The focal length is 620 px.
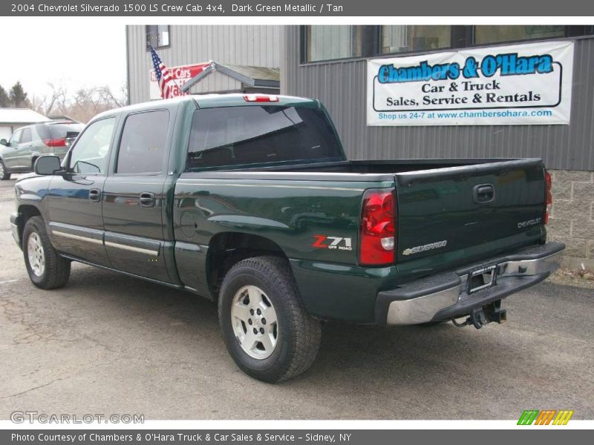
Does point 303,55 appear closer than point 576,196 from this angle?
No

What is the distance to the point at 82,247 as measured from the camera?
5.78m

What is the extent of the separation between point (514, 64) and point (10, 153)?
17.0 meters

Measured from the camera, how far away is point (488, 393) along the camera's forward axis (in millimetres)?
3971

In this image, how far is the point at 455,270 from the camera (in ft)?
12.6

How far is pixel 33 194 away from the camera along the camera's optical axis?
6.47m

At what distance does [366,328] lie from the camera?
5234mm

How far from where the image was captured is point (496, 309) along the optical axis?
419 cm

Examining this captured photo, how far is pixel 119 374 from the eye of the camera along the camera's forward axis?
14.1ft

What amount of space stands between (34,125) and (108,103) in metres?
44.3

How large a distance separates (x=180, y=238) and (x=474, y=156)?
4846mm

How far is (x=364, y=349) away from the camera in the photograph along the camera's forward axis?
476 centimetres

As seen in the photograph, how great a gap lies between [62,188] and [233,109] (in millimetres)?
2079

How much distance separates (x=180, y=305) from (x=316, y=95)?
5023 millimetres

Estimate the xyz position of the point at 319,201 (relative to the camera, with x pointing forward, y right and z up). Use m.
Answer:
(3.63, 0.13, 0.12)

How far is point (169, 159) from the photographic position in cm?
475

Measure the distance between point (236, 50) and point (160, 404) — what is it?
1480cm

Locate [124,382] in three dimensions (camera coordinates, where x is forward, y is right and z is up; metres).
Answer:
(4.15, -1.16, -1.08)

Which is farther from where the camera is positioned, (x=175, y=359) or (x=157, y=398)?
(x=175, y=359)

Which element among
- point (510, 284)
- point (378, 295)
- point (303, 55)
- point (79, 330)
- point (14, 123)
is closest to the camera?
point (378, 295)

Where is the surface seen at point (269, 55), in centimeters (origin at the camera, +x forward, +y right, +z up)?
(1639, -74, 443)

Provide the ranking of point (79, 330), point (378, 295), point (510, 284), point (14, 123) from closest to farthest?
point (378, 295) → point (510, 284) → point (79, 330) → point (14, 123)

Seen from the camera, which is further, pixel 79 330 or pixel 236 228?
pixel 79 330
